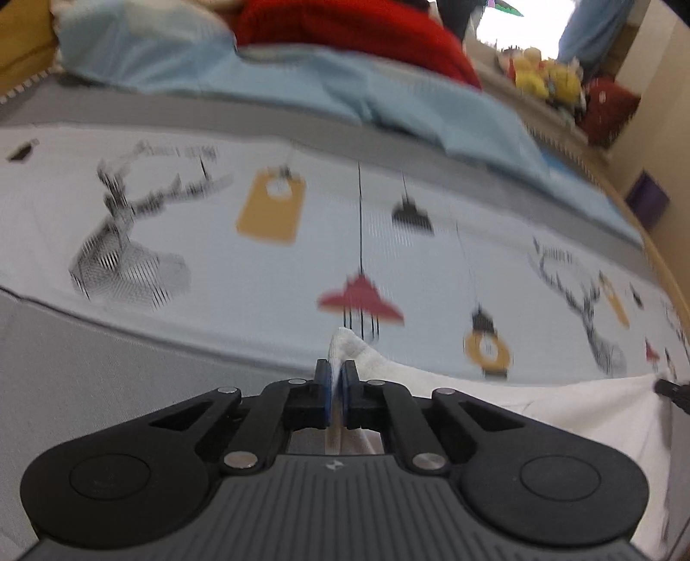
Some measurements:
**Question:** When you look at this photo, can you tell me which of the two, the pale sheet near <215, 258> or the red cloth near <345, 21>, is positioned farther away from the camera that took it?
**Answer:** red cloth

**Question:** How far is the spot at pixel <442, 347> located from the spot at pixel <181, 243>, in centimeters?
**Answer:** 26.0

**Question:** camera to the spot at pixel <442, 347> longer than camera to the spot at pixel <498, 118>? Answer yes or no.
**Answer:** No

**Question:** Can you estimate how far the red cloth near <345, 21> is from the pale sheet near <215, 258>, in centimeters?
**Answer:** 53.8

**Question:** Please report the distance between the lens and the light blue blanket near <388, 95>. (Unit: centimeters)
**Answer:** 52.3

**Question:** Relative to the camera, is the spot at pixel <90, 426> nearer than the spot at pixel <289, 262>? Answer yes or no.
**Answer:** Yes

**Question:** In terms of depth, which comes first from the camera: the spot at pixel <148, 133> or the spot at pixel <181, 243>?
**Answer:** spot at pixel <181, 243>

